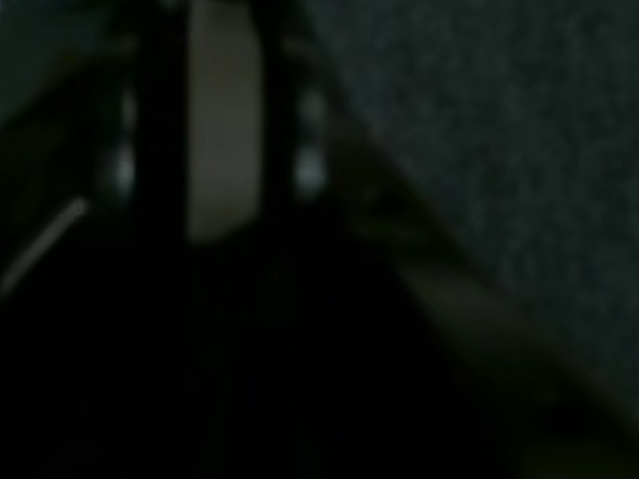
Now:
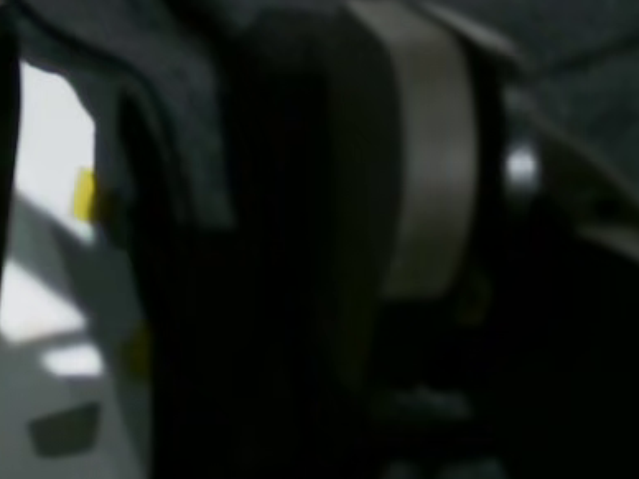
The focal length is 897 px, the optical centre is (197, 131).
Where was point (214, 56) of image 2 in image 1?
moved
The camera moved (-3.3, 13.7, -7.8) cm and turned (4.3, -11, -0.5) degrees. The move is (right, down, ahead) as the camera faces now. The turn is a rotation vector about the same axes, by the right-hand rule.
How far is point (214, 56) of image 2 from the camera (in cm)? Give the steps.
In image 1: it moved, so can't triangulate
Estimated depth ≈ 14.2 cm
